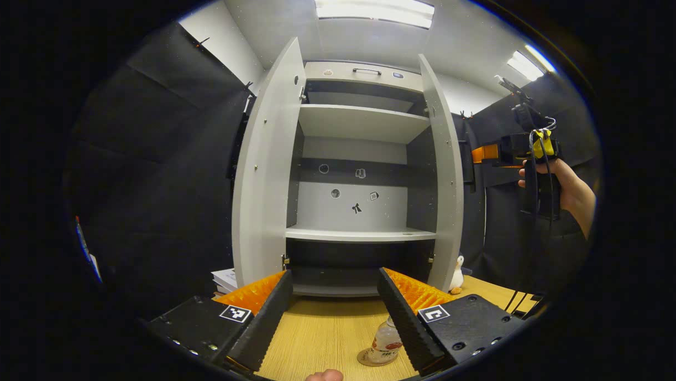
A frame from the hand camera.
Between pixel (256, 208) and pixel (345, 109), the one closer to the camera is pixel (256, 208).
Between pixel (462, 130) and pixel (438, 137), the one closer to the camera is pixel (438, 137).
Between pixel (203, 113) and pixel (303, 274), the one closer to the camera is pixel (303, 274).
The camera is separated from pixel (417, 210) by 24.6 in.
The vector from pixel (345, 109) to pixel (462, 130) has a length of 43.2 in.
